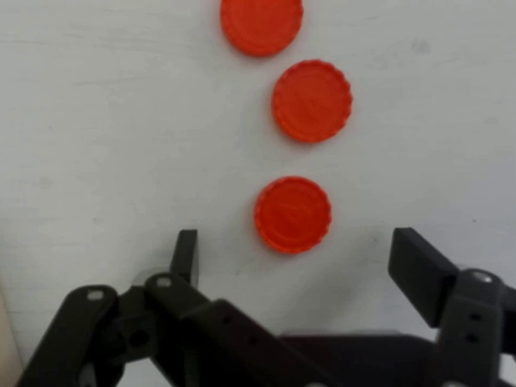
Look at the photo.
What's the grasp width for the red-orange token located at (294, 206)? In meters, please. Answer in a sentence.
Edge to edge, the red-orange token located at (294, 206) spans 0.031 m.
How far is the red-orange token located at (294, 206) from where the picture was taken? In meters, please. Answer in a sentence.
The estimated depth of the red-orange token located at (294, 206) from the camera is 0.160 m.
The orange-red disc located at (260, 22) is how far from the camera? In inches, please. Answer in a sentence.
Measured from the camera, the orange-red disc located at (260, 22) is 5.9 in away.
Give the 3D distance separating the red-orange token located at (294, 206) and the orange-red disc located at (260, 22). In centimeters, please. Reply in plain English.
Straight-line distance, the red-orange token located at (294, 206) to the orange-red disc located at (260, 22): 7.3 cm.
